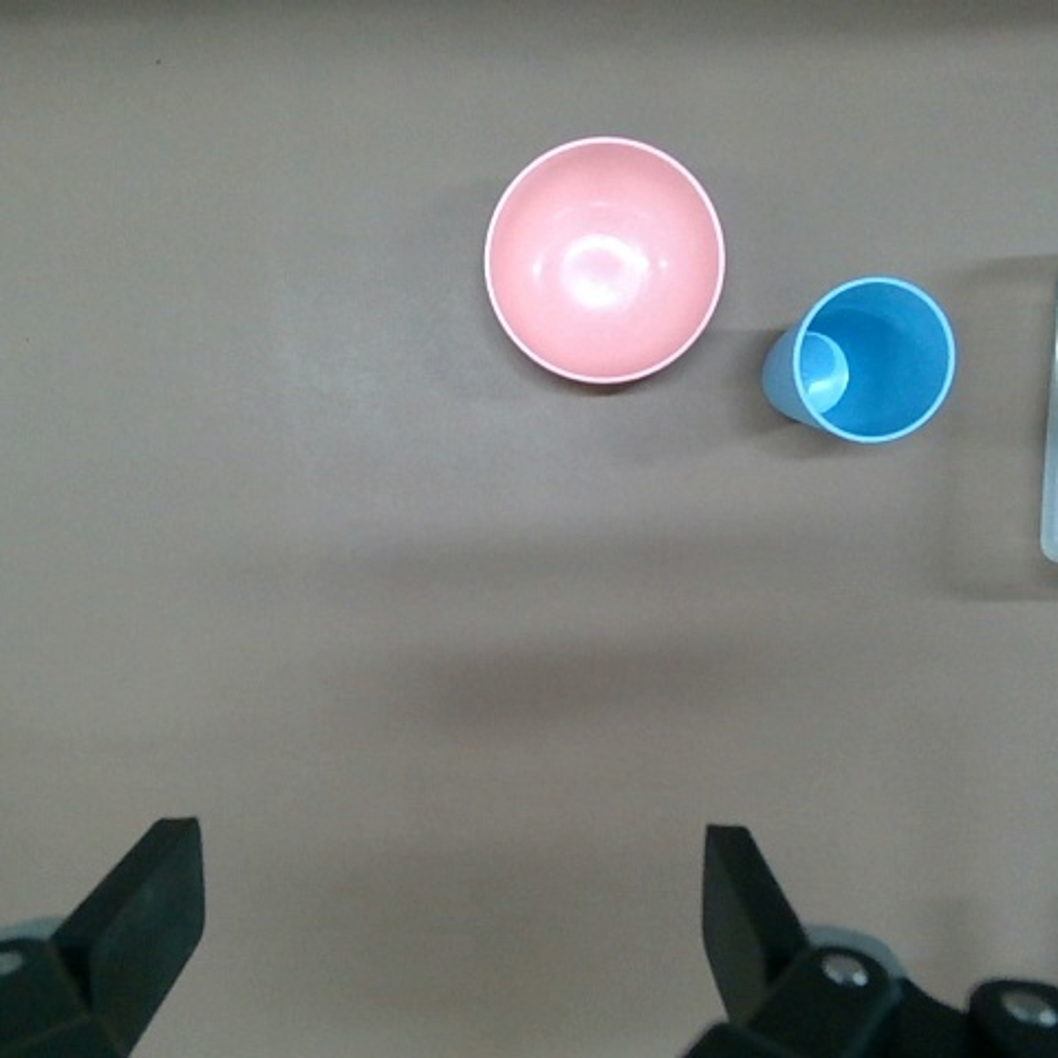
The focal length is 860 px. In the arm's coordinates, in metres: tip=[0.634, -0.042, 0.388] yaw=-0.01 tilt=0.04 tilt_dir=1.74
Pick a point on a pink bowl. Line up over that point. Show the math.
Pink bowl: pixel (607, 258)
Going straight down, the gripper lands at: (498, 576)
Gap right in the picture: about 0.070 m
Gap up in the picture: about 0.195 m
Picture right, in the arm's axes = (cos(yaw), sin(yaw)) = (cos(-0.01), sin(-0.01)) = (1.000, -0.010)
Picture up, in the arm's axes = (-sin(yaw), cos(yaw)) = (0.010, 1.000)
Move = gap right * picture right + gap up * picture up = 0.070 * (1.000, -0.010) + 0.195 * (0.010, 1.000) = (0.072, 0.194) m
Target = tip + move = (0.634, -0.042) + (0.072, 0.194) = (0.706, 0.152) m
Distance to move = sqrt(0.072^2 + 0.194^2) = 0.207 m
Lined up already (within 0.02 m)? 0.207 >= 0.02, so no
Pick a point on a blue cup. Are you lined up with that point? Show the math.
Blue cup: pixel (860, 373)
Going straight down, the gripper lands at: (498, 576)
Gap right in the picture: about 0.224 m
Gap up in the picture: about 0.123 m
Picture right, in the arm's axes = (cos(yaw), sin(yaw)) = (cos(-0.01), sin(-0.01)) = (1.000, -0.010)
Picture up, in the arm's axes = (-sin(yaw), cos(yaw)) = (0.010, 1.000)
Move = gap right * picture right + gap up * picture up = 0.224 * (1.000, -0.010) + 0.123 * (0.010, 1.000) = (0.225, 0.121) m
Target = tip + move = (0.634, -0.042) + (0.225, 0.121) = (0.859, 0.079) m
Distance to move = sqrt(0.225^2 + 0.121^2) = 0.255 m
Lined up (within 0.02 m)? 0.255 >= 0.02, so no
